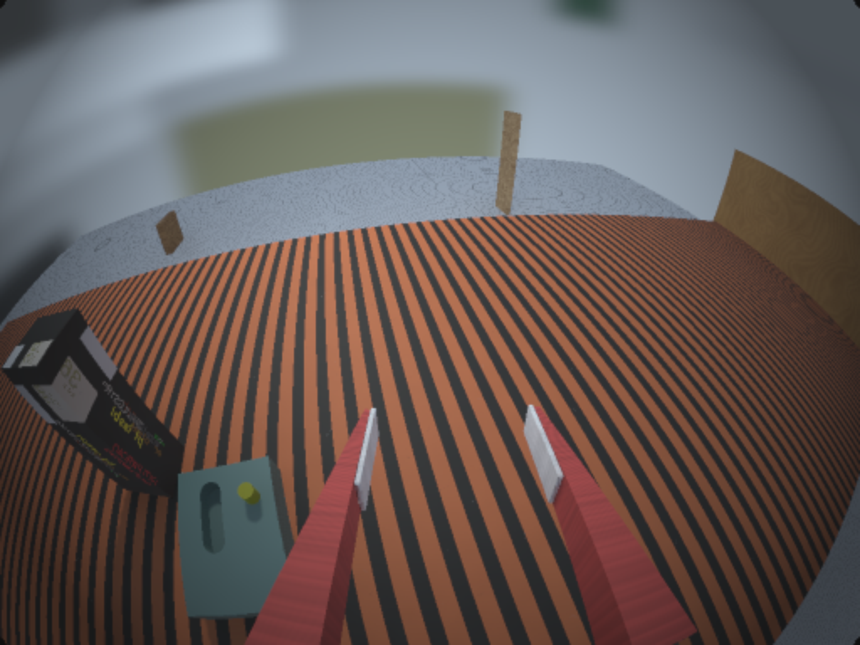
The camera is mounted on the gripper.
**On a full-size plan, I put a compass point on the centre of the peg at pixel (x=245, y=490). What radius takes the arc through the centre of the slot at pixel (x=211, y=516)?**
33 millimetres

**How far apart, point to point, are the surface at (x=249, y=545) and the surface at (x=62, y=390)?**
137 millimetres

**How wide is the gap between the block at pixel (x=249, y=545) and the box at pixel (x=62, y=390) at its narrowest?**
20 millimetres

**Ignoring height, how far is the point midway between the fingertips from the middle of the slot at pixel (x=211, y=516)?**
150 millimetres

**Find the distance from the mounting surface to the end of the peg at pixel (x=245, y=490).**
11 millimetres

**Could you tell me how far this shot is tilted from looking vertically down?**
49 degrees

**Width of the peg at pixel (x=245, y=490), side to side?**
11 millimetres

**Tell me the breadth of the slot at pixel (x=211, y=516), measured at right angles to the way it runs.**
17 millimetres

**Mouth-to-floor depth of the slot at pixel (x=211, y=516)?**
11 millimetres

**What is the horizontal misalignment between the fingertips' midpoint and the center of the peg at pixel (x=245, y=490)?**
120 millimetres

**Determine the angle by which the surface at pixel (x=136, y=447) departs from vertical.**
0 degrees

